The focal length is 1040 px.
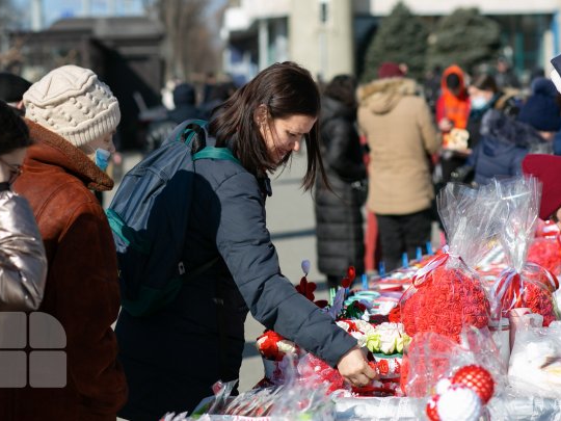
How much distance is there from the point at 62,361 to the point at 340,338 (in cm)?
79

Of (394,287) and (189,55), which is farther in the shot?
(189,55)

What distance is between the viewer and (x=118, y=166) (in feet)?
66.5

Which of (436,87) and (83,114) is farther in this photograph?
(436,87)

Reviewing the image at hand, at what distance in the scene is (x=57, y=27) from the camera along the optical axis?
32226mm

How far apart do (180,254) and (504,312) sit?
1.12m

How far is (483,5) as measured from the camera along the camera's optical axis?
50779 millimetres

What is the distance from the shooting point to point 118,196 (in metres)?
3.47

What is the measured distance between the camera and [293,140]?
339 centimetres

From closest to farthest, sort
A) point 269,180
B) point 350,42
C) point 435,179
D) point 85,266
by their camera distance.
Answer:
point 85,266 → point 269,180 → point 435,179 → point 350,42

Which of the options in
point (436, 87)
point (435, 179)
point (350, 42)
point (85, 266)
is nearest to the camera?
point (85, 266)

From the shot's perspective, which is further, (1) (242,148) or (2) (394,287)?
(2) (394,287)

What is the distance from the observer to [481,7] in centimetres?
5062

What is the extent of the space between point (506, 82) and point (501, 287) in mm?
18454

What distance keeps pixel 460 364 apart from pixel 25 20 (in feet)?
159

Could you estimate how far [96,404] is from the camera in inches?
118

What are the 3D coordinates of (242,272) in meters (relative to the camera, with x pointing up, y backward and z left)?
(-0.19, -3.13, 0.11)

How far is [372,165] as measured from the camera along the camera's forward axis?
9016 mm

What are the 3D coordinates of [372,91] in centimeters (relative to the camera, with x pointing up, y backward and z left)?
(101, -891, -79)

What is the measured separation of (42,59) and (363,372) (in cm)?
2486

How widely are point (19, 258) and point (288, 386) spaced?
31.8 inches

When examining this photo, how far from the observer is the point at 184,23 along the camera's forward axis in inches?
2314

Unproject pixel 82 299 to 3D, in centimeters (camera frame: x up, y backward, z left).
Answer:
(-25, -290, 55)
